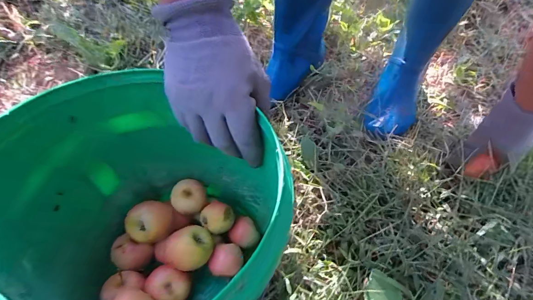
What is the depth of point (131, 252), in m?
0.39
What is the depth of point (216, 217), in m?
0.41
